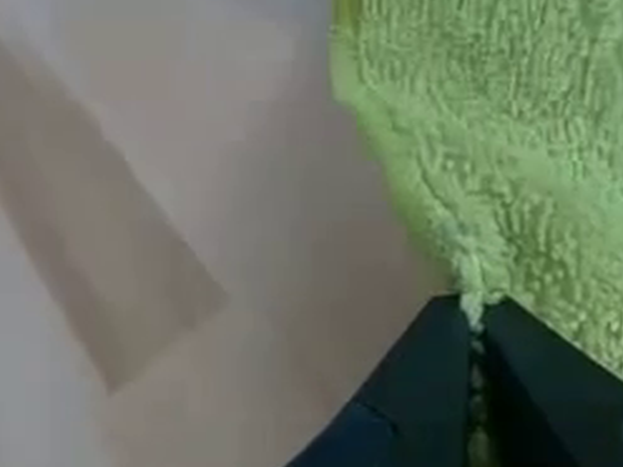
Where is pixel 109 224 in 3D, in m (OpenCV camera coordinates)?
(-0.041, -0.002, 0.174)

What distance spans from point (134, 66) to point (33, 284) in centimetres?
5.0

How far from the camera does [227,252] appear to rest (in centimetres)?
16.8

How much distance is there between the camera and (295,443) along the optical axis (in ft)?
0.54

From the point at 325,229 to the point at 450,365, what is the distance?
82 mm

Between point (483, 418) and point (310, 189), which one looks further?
point (310, 189)

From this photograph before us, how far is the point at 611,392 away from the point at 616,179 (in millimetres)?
72

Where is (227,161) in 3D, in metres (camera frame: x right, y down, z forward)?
(-0.017, -0.015, 0.168)

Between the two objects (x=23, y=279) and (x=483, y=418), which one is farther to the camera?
(x=23, y=279)

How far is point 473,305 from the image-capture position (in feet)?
0.33

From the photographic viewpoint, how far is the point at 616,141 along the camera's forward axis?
0.14m

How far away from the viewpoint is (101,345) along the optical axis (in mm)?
174

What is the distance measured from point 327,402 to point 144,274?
45mm

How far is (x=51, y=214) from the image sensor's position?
17.7 centimetres

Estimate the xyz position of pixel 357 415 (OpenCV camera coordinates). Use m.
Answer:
(0.004, 0.016, 0.072)

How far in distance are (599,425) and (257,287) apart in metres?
0.10

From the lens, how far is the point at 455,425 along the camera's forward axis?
2.76 inches

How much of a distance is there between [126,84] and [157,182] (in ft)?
0.07

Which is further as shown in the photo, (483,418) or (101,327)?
(101,327)

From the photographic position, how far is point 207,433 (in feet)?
0.55

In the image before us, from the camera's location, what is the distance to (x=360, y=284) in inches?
6.35
